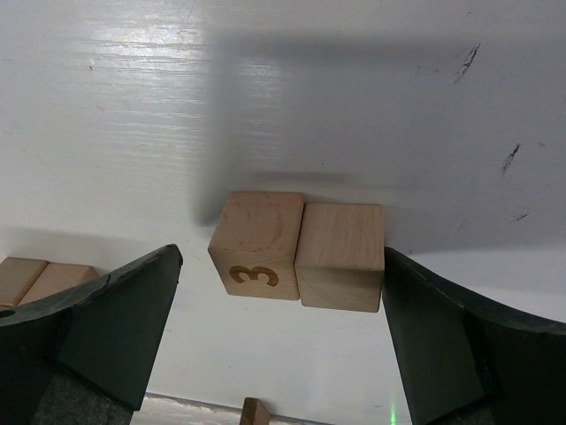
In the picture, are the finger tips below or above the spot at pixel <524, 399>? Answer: The finger tips appear above the spot at pixel <524, 399> in the picture.
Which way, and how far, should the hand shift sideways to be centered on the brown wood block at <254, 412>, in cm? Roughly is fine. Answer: It comes to 3 cm to the left.
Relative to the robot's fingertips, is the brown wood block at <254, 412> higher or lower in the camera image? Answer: In the camera image, the brown wood block at <254, 412> appears lower than the robot's fingertips.
